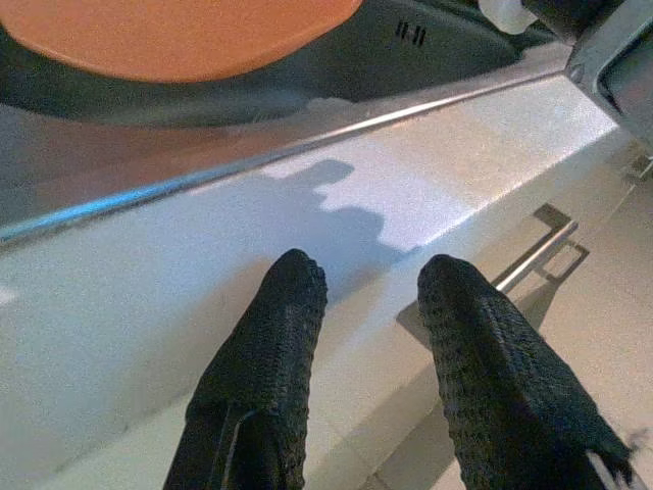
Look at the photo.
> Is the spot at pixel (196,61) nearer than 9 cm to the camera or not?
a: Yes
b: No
b
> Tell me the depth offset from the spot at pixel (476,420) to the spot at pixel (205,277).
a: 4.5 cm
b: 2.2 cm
a
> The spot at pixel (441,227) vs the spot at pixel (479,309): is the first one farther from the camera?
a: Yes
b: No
a
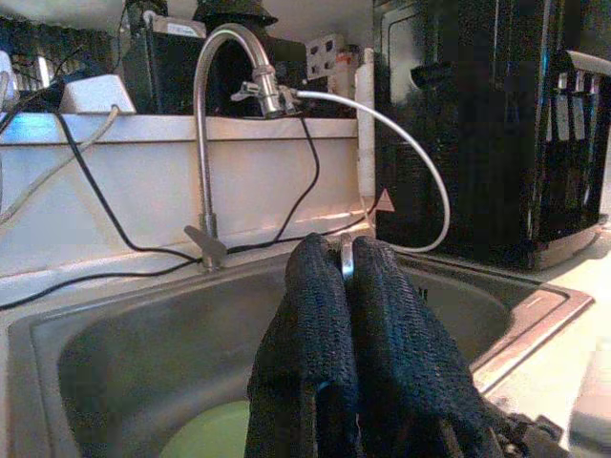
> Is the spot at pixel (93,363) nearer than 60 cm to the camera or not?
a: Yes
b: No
a
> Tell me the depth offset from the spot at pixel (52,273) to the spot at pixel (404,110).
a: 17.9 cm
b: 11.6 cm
b
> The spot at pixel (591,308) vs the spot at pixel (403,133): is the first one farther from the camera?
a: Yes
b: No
b
